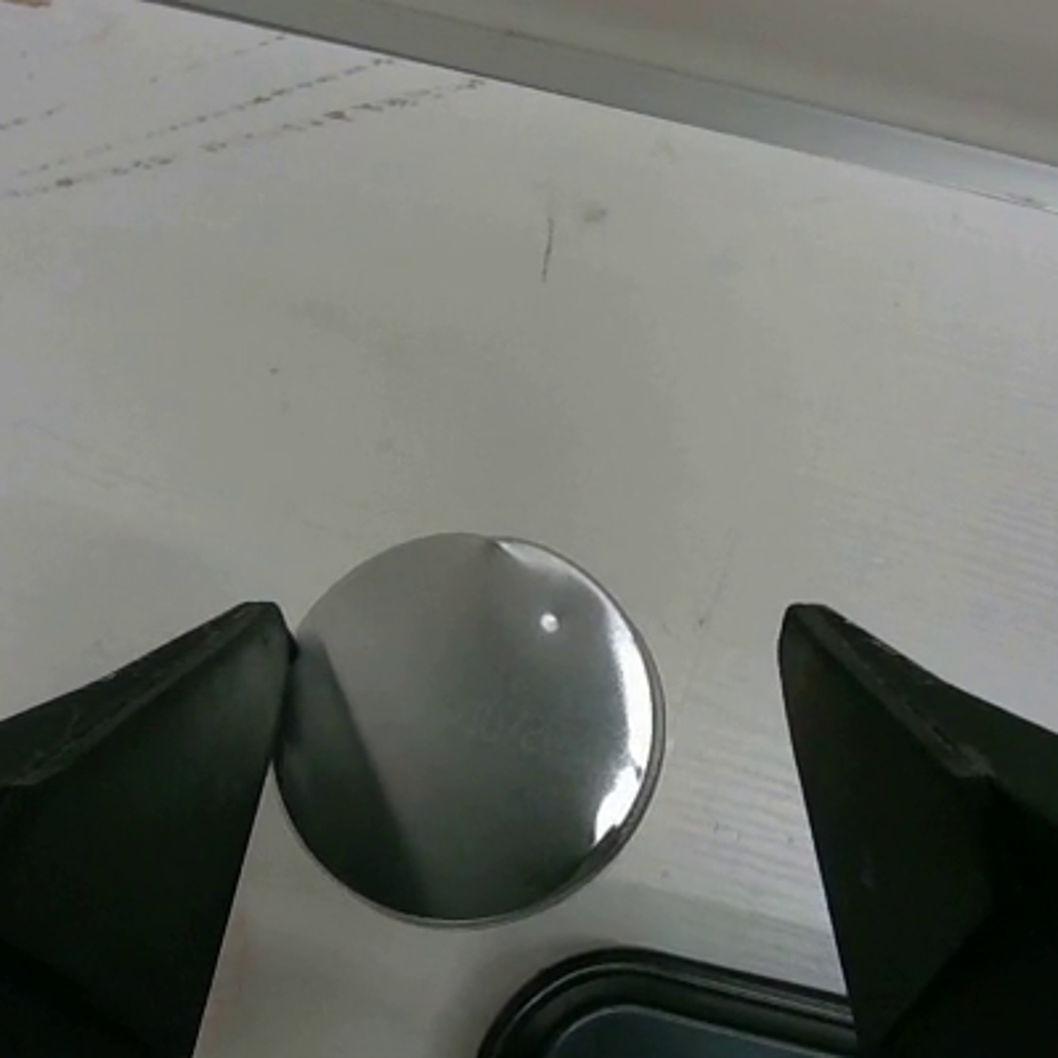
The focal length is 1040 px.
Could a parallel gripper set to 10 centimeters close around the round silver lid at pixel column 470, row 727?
Yep.

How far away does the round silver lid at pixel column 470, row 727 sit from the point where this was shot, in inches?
5.8 inches.

